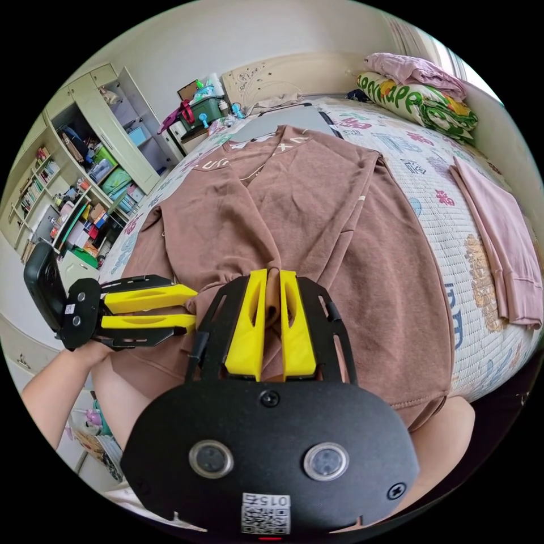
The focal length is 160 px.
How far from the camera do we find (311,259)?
0.650 ft

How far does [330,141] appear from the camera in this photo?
1.106 feet

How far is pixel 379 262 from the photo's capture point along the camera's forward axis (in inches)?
7.13

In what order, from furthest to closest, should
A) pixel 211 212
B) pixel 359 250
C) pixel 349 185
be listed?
pixel 211 212 → pixel 349 185 → pixel 359 250

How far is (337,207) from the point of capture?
0.736 feet

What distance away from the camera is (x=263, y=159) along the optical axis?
15.98 inches

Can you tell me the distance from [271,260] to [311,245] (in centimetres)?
6.1

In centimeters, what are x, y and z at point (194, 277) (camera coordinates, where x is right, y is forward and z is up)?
(-12.1, 24.6, -0.1)

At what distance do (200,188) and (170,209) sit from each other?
0.375 feet

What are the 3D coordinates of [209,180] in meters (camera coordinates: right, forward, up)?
(-0.179, 0.420, 0.296)

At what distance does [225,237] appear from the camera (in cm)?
27.2

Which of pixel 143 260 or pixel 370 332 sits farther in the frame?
pixel 143 260

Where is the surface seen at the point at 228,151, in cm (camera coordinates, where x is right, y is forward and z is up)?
(-17.2, 54.8, 54.0)

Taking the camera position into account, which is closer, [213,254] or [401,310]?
[401,310]

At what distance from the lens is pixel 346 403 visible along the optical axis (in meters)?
0.04

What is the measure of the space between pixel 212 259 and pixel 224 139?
107.6 centimetres

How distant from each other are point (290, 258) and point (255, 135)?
0.77 meters

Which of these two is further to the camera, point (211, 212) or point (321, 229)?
point (211, 212)

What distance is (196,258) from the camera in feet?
0.90

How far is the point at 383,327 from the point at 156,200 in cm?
96.2

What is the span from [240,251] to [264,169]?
0.26 metres

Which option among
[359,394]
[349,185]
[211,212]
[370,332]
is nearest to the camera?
[359,394]

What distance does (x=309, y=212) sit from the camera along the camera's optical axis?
0.24 meters
